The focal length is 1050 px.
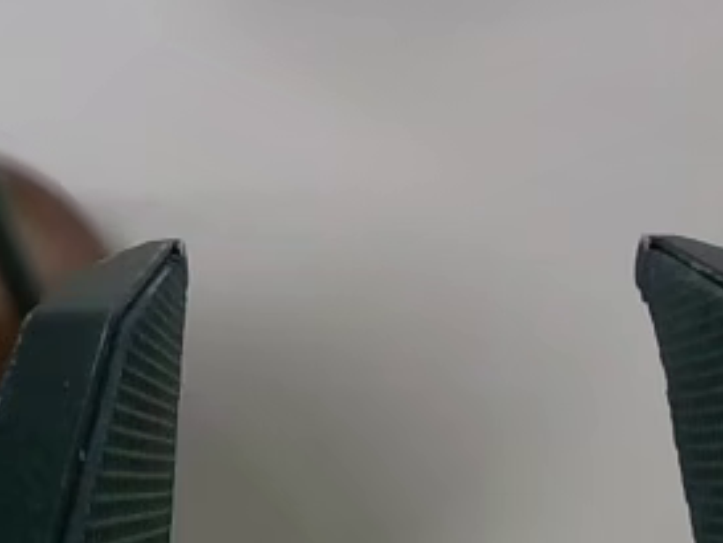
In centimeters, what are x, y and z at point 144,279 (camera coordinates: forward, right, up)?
(8.6, -1.8, -0.1)

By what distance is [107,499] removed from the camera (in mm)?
67

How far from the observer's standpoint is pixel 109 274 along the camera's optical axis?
90 millimetres

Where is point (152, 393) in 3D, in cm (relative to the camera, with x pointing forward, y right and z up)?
(8.0, -1.6, -0.9)

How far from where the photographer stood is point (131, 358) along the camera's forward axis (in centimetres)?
7.5

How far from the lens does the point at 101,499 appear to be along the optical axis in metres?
0.066

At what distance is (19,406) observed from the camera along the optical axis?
69 millimetres

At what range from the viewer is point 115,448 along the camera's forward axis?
0.069 meters

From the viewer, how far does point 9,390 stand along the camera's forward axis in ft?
0.230

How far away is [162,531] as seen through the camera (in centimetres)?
8.1

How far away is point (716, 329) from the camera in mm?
86
